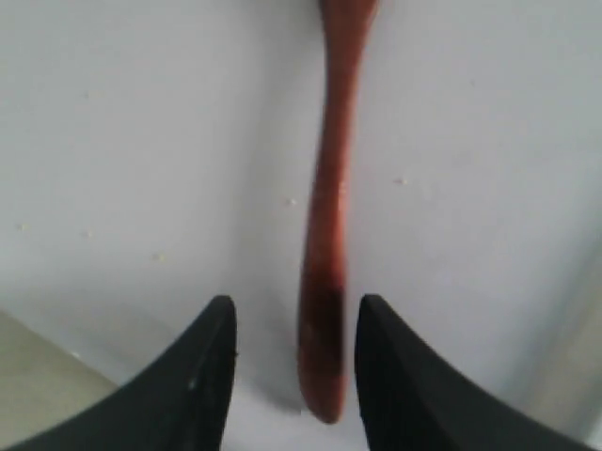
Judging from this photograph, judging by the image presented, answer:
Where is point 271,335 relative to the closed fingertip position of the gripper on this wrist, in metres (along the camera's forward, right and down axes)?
(0.022, -0.008, 0.008)

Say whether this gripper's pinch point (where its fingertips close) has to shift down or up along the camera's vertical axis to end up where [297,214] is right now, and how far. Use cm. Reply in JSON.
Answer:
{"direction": "up", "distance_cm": 2.9}

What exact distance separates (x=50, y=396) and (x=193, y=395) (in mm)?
114

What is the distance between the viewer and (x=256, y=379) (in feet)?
0.467

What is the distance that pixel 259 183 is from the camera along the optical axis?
0.142 meters

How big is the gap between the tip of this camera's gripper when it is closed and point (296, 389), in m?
0.031

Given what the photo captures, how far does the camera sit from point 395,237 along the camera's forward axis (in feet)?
0.442

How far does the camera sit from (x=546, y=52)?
12.6 cm

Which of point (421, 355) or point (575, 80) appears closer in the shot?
point (421, 355)

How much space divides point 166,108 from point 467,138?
9.2cm

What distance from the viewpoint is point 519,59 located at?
12.7 centimetres

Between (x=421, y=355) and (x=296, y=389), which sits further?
(x=296, y=389)

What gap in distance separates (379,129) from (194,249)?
6.8cm

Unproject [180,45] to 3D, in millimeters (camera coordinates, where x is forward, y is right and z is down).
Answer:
(146, -37, -50)

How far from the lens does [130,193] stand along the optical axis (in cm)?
15.1

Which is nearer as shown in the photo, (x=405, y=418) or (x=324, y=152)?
(x=405, y=418)

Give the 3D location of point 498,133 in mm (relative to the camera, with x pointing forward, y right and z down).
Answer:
(129, 55, -20)

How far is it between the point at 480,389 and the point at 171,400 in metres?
0.050

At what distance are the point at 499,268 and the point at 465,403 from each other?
66 millimetres

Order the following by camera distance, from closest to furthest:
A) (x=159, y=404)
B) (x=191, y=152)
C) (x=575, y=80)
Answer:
(x=159, y=404)
(x=575, y=80)
(x=191, y=152)

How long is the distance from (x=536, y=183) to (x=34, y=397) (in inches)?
6.89

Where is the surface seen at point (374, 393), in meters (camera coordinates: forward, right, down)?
(0.100, 0.016, 0.040)

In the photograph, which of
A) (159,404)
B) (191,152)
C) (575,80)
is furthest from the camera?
(191,152)

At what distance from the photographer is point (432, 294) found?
133mm

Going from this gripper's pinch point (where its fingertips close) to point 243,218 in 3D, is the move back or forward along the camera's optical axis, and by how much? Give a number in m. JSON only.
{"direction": "forward", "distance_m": 0.023}

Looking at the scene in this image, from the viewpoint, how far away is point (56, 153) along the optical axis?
156mm

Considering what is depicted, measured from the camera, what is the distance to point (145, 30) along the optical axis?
14.9 cm
